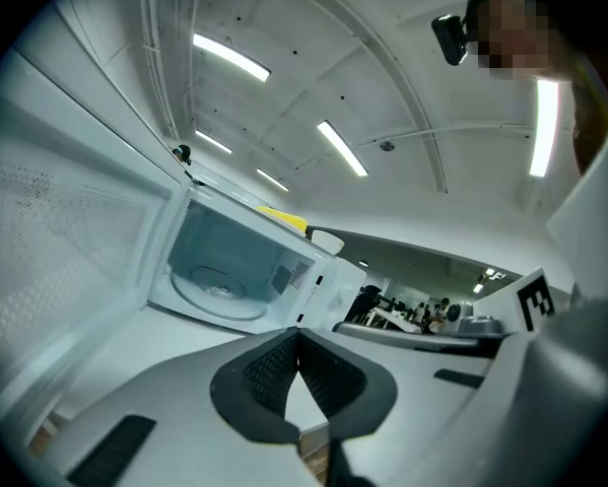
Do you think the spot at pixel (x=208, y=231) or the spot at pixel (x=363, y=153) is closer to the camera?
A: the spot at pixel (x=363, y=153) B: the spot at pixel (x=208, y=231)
B
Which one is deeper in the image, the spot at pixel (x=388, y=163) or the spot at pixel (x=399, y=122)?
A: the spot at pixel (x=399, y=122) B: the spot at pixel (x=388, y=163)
B
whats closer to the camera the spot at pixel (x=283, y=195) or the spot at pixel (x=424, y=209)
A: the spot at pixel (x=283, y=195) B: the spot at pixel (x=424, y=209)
B
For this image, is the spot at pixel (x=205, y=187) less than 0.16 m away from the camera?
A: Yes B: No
B
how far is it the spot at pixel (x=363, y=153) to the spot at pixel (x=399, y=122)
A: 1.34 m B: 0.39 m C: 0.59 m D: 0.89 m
D
